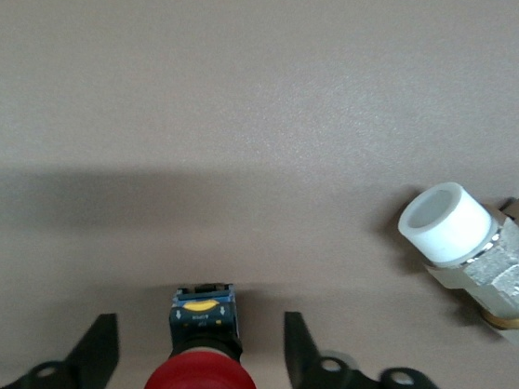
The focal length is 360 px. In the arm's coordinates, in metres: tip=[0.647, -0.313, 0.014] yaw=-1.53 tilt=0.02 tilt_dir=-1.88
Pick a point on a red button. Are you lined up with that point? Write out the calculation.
Red button: at (200, 384)
Where the gripper would land: (201, 327)
Gap right in the picture ≈ 0.001 m
Gap up in the picture ≈ 0.008 m (measured in the arm's xy plane; from this camera angle, the point appears below the landing spot)
Picture right, in the arm's axes = (cos(yaw), sin(yaw)) = (cos(-1.53), sin(-1.53)) = (0.041, -0.999)
Picture up, in the arm's axes = (-sin(yaw), cos(yaw)) = (0.999, 0.041)
Move = gap right · picture right + gap up · picture up = 0.001 · (0.041, -0.999) + 0.008 · (0.999, 0.041) = (0.008, -0.001) m
Goal = tip + move = (0.647, -0.313) + (0.008, -0.001) = (0.655, -0.314) m
Distance to move = √(0.008² + (-0.001)²) = 0.008 m
Lined up (within 0.02 m)? 0.008 < 0.02, so yes
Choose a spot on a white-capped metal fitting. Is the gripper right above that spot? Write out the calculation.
White-capped metal fitting: at (454, 229)
Where the gripper would land: (201, 327)
Gap right in the picture ≈ 0.107 m
Gap up in the picture ≈ 0.046 m
Picture right, in the arm's axes = (cos(yaw), sin(yaw)) = (cos(-1.53), sin(-1.53)) = (0.041, -0.999)
Picture up, in the arm's axes = (-sin(yaw), cos(yaw)) = (0.999, 0.041)
Move = gap right · picture right + gap up · picture up = 0.107 · (0.041, -0.999) + 0.046 · (0.999, 0.041) = (0.050, -0.105) m
Goal = tip + move = (0.647, -0.313) + (0.050, -0.105) = (0.697, -0.418) m
Distance to move = √(0.050² + (-0.105)²) = 0.116 m
Lined up (within 0.02 m)? 0.116 ≥ 0.02, so no
